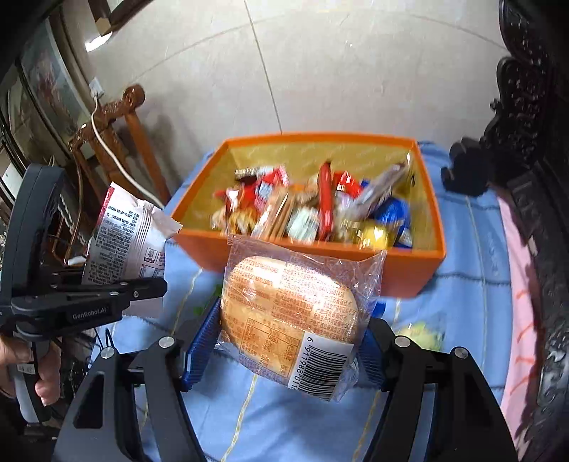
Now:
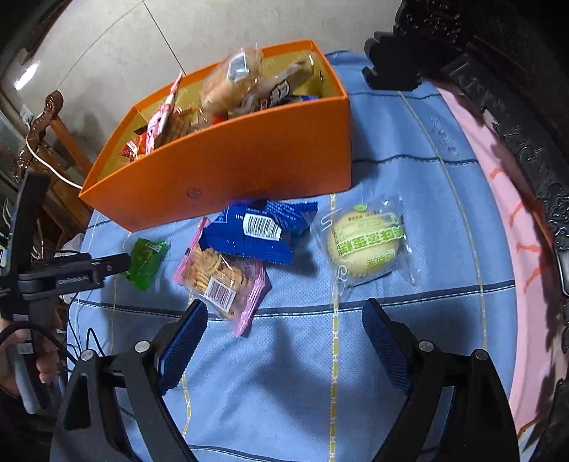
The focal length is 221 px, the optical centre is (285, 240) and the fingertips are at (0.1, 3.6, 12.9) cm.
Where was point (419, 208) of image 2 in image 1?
[457, 325]
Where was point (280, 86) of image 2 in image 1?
[384, 196]
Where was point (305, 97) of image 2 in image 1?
[395, 201]
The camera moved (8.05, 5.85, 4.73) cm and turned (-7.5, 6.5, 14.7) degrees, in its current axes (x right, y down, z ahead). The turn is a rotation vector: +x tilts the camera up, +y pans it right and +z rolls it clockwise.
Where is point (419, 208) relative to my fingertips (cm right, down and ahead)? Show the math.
In image 1: (457, 325)
Lens distortion: too large to triangulate
Depth: about 20.8 cm
Right of the camera: about 14.8 cm
Down from the camera: about -3.6 cm
From the fingertips = (right, down, depth) - fingertips = (14.8, -3.6, 20.8) - (0.1, 3.6, 12.9) = (14.7, -7.2, 7.9) cm
Would the fingertips close on that exact spot? no
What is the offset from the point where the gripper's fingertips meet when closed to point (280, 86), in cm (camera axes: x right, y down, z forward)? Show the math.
In image 1: (384, 196)
Lens distortion: too large to triangulate
Depth: about 20.0 cm
Right of the camera: about -0.6 cm
Down from the camera: about -17.0 cm
From the fingertips = (right, down, depth) - fingertips = (-0.6, -17.0, 20.0) - (0.1, 3.6, 12.9) = (-0.7, -20.6, 7.1) cm
Would the fingertips close on that exact spot? no
